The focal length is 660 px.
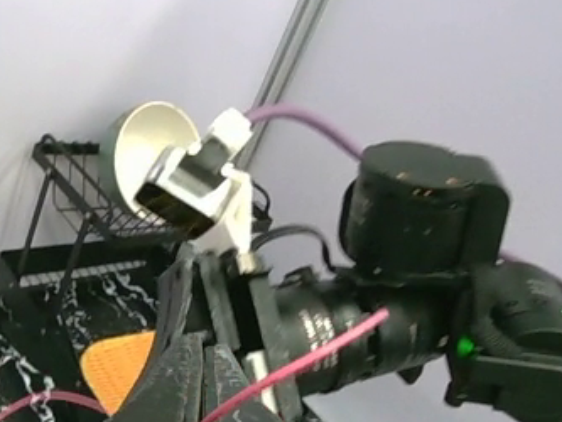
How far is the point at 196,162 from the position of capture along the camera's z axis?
0.319 m

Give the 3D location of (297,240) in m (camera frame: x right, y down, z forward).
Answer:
(0.025, 0.049, 1.062)

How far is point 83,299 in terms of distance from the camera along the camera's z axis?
3.223ft

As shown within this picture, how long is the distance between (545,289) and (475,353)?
0.064 metres

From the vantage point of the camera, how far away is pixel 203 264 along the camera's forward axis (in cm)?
30.0

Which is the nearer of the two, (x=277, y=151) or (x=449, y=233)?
(x=449, y=233)

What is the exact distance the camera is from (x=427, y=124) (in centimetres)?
91.5

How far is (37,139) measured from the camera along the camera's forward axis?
2.669 feet

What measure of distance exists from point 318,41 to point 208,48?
0.586 feet

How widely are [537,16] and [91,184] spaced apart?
22.48 inches

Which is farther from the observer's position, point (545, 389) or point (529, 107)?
point (529, 107)

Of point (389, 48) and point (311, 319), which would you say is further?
point (389, 48)

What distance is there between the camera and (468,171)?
1.044 feet

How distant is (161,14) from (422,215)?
624mm

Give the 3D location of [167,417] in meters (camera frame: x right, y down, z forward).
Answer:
(-0.016, 0.030, 0.092)

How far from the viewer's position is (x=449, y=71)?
0.894 m

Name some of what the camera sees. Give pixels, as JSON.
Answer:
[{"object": "very thin pink wire cable", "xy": [257, 389]}]

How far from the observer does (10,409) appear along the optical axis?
0.741 metres
